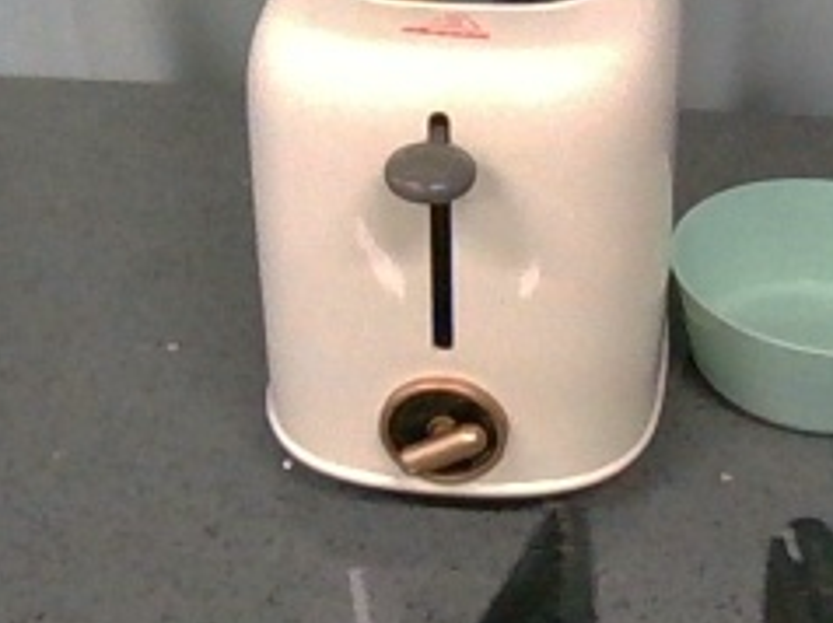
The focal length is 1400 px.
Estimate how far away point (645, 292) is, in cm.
43.1
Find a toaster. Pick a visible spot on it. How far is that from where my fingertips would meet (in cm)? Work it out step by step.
Where the fingertips would meet: at (666, 562), depth ≈ 10.2 cm
Toaster: at (463, 145), depth ≈ 37.8 cm
Ahead = object depth − fingertip depth = 37.8 − 10.2 = 27.6 cm
Right of the fingertips ≈ -3.1 cm
Down from the fingertips ≈ -5.5 cm
Distance = √(ahead² + right² + down²) = √(27.6² + (-3.1)² + (-5.5)²) = 28.3 cm
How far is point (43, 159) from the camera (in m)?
0.68
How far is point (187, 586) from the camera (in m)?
0.43
